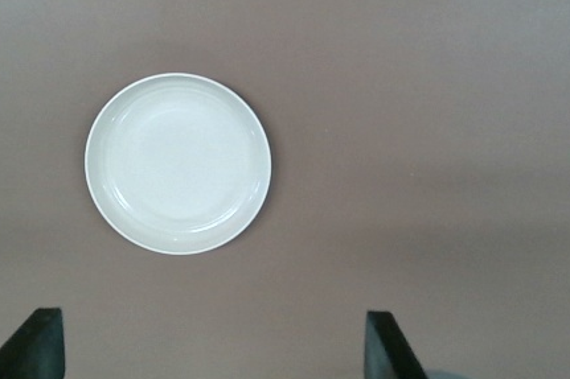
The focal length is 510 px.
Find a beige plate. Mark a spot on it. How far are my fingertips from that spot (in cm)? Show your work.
Where the fingertips would meet: pixel (219, 322), depth ≈ 16.4 cm
Beige plate: pixel (177, 163), depth ≈ 56.1 cm
Forward = object depth − fingertip depth = 56.1 − 16.4 = 39.7 cm
Right of the fingertips ≈ -7.2 cm
Down from the fingertips ≈ -3.1 cm
Total distance = √(forward² + right² + down²) = √(39.7² + (-7.2)² + (-3.1)²) = 40.5 cm
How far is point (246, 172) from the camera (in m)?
0.558
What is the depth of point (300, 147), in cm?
56.2
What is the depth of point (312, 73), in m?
0.550
